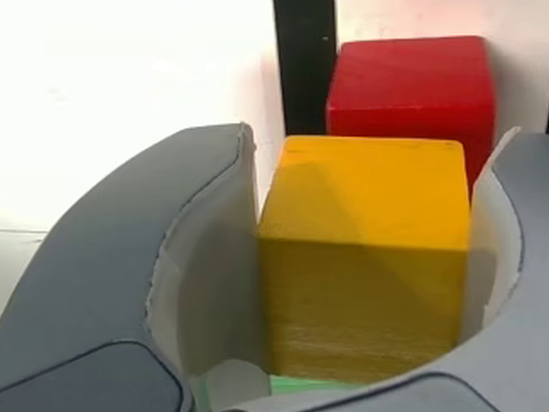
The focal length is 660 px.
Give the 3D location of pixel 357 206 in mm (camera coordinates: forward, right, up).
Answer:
(126, 16, 0)

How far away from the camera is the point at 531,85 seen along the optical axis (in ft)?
0.63

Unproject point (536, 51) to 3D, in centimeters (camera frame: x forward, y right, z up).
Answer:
(18.6, 7.3, 4.3)

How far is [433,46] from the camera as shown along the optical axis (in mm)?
183

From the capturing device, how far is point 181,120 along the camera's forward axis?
0.711ft

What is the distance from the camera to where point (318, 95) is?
0.20m

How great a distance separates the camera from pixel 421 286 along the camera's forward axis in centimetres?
11.9

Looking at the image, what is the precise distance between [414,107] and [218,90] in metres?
0.07

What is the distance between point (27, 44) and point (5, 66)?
0.01m

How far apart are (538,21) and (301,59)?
0.218ft

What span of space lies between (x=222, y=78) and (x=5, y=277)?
14.1cm

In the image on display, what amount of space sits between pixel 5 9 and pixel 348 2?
10.6cm

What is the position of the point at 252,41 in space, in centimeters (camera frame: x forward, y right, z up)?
(19.6, -0.7, 4.9)

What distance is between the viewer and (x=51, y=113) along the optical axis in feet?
0.73

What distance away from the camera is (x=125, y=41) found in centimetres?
20.3

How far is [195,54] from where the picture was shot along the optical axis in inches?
7.95

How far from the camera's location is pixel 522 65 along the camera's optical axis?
188 mm
